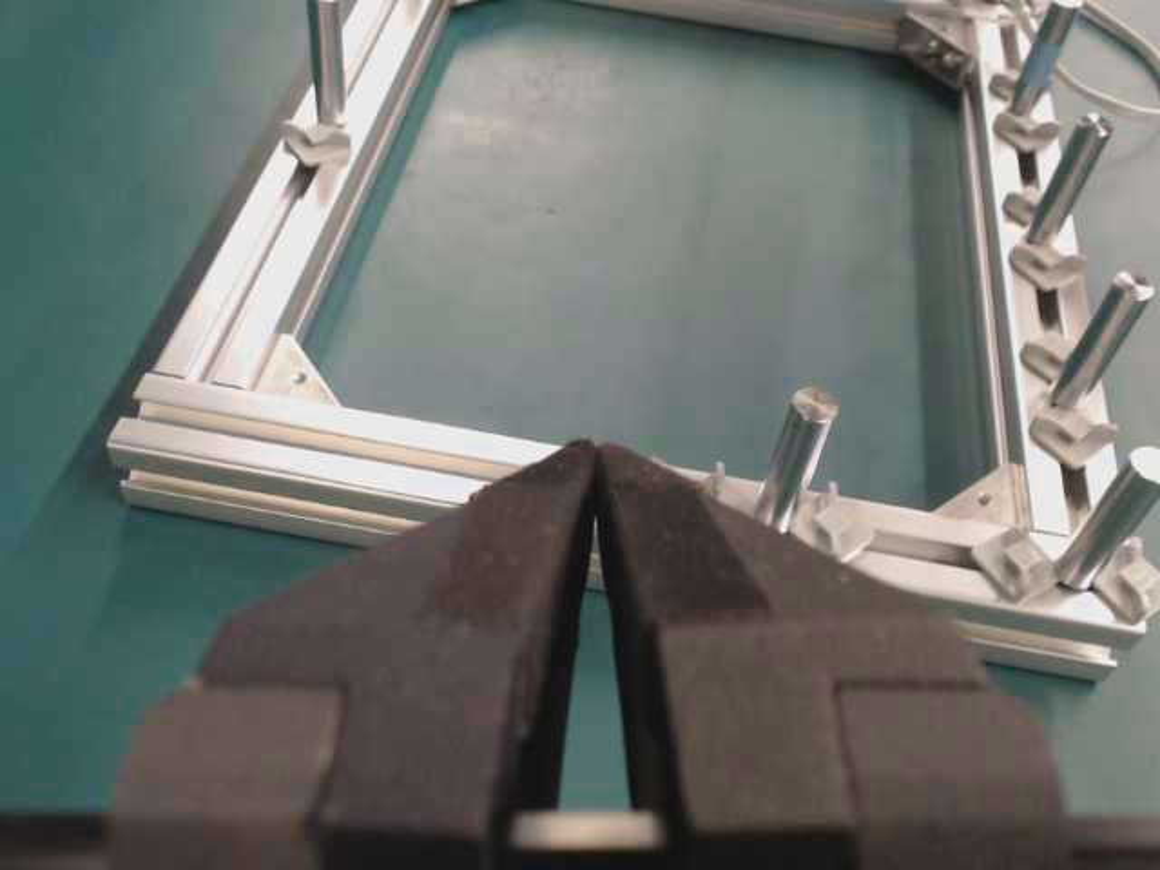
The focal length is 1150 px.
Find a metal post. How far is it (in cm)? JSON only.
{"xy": [1133, 490], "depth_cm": 29.5}
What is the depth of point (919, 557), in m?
0.347
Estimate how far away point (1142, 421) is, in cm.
41.3
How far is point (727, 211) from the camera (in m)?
0.472
